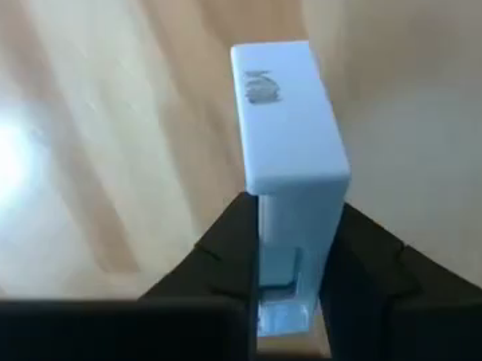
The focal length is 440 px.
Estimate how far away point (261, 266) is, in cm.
8.5
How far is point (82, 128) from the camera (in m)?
0.13
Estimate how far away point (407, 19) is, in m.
0.10
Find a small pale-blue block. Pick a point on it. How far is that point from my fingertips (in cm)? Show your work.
Where the fingertips would meet: pixel (288, 207), depth ≈ 11.0 cm
Small pale-blue block: pixel (283, 134), depth ≈ 7.1 cm
Forward = object depth - fingertip depth = 7.1 - 11.0 = -3.9 cm
Right of the fingertips ≈ -0.4 cm
Down from the fingertips ≈ -1.9 cm
Straight-line distance = √(forward² + right² + down²) = √((-3.9)² + (-0.4)² + (-1.9)²) = 4.4 cm
